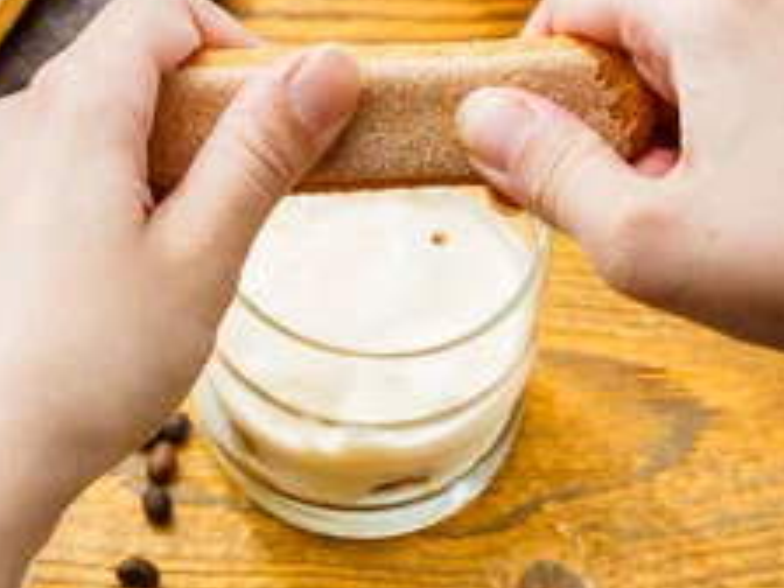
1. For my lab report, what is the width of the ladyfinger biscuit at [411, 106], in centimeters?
3.1 centimeters
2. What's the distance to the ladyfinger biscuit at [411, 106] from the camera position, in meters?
0.858 meters
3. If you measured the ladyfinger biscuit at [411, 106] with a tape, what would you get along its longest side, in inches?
4.3 inches
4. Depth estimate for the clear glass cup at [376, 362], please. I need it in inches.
36.5 inches
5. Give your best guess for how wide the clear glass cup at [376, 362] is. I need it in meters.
0.078 meters
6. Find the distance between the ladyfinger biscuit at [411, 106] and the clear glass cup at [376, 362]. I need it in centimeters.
9.3 centimeters
